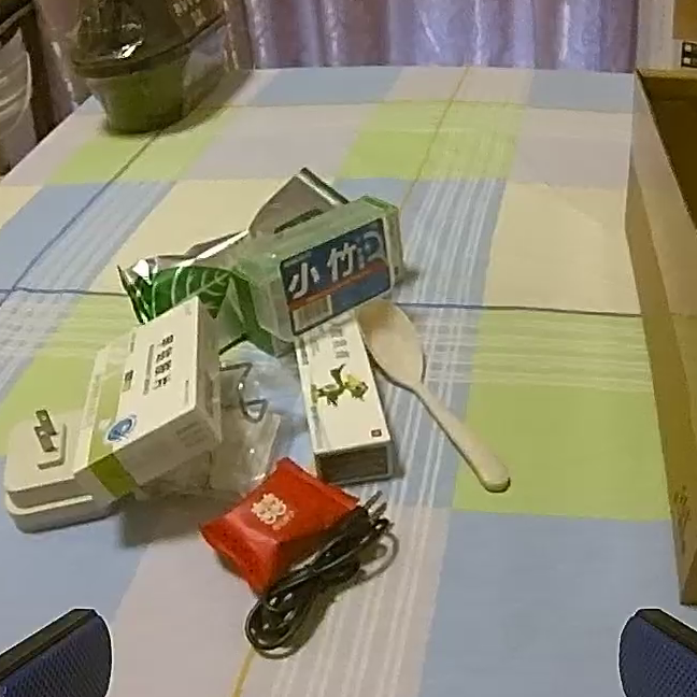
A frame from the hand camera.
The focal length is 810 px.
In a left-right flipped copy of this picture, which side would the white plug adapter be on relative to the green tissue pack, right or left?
Right
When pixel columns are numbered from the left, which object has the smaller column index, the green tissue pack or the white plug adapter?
The white plug adapter
